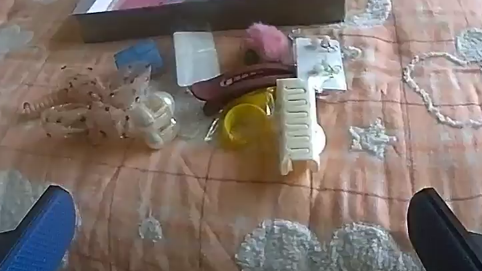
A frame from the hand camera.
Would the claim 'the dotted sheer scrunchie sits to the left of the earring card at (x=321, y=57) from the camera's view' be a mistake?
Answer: no
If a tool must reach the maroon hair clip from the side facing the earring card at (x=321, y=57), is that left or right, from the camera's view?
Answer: right
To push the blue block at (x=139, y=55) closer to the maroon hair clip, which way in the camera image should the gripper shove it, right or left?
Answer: right
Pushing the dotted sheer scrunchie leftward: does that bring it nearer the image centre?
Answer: no
